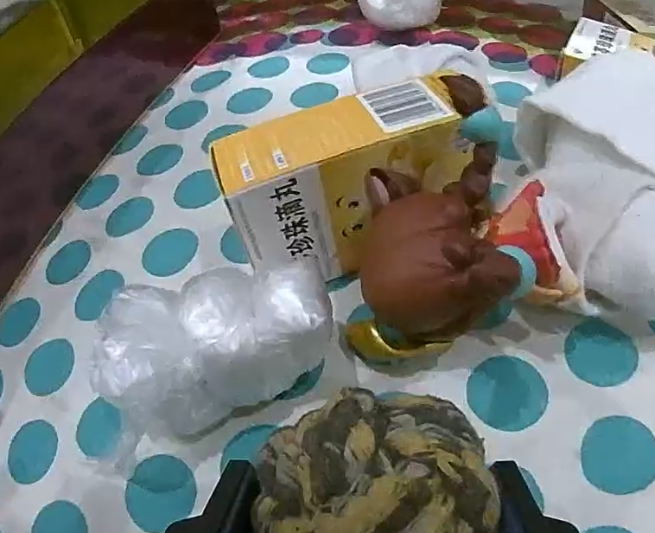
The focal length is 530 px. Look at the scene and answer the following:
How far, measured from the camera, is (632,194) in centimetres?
13.4

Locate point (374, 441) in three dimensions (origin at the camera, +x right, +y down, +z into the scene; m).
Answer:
(0.008, 0.030, 0.087)

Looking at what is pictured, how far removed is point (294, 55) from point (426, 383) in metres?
0.213

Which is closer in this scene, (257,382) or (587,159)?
(257,382)

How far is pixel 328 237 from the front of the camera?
16.2cm

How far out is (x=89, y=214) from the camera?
22.6 cm

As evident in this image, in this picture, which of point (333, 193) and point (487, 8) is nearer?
point (333, 193)

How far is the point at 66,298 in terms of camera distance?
195mm

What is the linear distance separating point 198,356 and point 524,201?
0.291 feet

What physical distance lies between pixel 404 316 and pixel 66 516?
4.70 inches

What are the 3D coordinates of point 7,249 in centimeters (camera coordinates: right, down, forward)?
(-13.3, -1.1, 19.3)

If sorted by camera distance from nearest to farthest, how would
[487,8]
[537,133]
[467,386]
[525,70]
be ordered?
[467,386] < [537,133] < [525,70] < [487,8]

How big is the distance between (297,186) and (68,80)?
0.140 m

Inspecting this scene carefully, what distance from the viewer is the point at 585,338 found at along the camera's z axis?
0.148 metres

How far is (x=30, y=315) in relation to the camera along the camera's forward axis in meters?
0.193

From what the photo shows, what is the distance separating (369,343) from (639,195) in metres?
0.090

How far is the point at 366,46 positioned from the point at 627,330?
0.688ft

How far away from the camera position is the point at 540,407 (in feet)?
0.449

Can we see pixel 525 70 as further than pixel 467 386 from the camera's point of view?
Yes

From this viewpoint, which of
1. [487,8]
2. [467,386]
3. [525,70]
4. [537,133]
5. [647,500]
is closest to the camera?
[647,500]

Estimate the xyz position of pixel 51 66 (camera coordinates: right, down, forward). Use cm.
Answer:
(-21.3, -15.9, 35.2)

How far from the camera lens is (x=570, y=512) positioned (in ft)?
0.380

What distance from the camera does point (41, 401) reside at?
166mm
